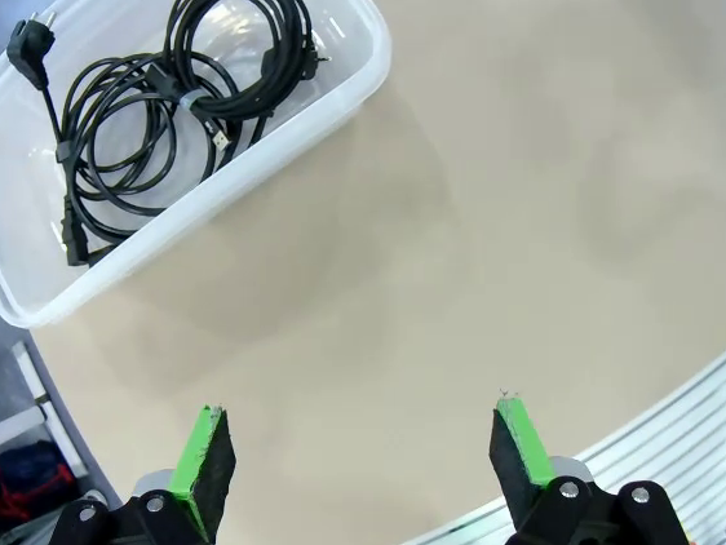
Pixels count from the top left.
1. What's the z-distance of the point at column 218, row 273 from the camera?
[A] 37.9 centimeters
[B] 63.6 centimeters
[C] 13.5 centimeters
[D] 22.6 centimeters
[A] 37.9 centimeters
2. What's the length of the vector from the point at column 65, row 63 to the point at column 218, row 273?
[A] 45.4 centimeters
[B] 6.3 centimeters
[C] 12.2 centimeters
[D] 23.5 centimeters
[D] 23.5 centimeters
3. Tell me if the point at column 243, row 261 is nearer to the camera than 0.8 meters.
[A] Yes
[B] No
[A] Yes
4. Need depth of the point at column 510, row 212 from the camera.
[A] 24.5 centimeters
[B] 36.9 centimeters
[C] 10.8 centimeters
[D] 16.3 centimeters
[B] 36.9 centimeters
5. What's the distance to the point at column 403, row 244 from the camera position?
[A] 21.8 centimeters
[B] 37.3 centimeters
[B] 37.3 centimeters
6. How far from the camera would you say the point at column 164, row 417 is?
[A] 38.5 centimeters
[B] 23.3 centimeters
[A] 38.5 centimeters
